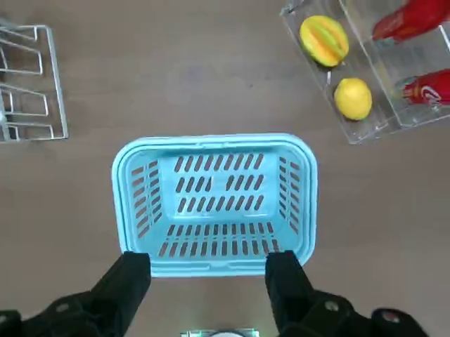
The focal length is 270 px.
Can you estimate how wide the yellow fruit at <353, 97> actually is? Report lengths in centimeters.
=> approx. 7.1 cm
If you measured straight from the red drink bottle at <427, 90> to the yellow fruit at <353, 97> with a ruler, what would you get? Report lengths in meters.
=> approx. 0.125 m
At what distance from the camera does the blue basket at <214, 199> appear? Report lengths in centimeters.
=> approx. 61.6 cm
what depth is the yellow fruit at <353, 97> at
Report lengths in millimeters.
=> approx. 512 mm
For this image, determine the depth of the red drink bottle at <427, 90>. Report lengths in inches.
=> approx. 16.0 in
